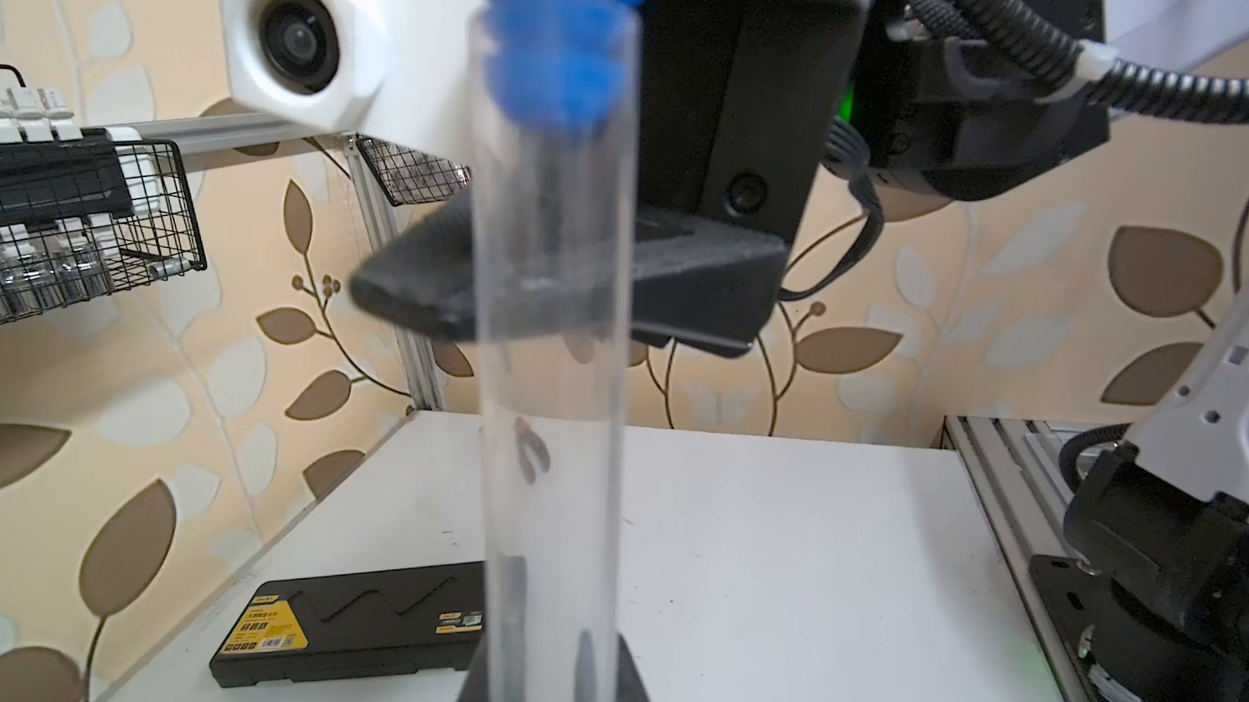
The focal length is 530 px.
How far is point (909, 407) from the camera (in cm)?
62.5
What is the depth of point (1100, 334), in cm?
53.1
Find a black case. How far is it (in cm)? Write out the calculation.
Location: (383, 622)
Edge pixels: (343, 575), (350, 678)
Span in the image = √((350 − 343)² + (678 − 575)²) = 103 px
Physical span ≈ 8.8 cm
Distance = focal length × physical span ÷ span in the image = 530 × 8.8 ÷ 103 = 45.3 cm
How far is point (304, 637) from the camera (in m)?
0.445
